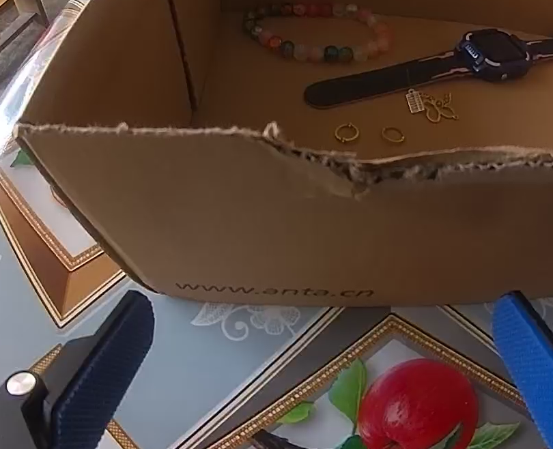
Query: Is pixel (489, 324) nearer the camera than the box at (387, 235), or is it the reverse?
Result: the box at (387, 235)
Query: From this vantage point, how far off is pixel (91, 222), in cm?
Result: 11.8 cm
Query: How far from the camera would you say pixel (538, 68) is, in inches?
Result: 9.6 in
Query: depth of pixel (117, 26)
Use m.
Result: 0.131 m
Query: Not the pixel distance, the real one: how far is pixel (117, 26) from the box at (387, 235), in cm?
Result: 11.6 cm
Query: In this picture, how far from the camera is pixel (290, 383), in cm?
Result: 16.3 cm
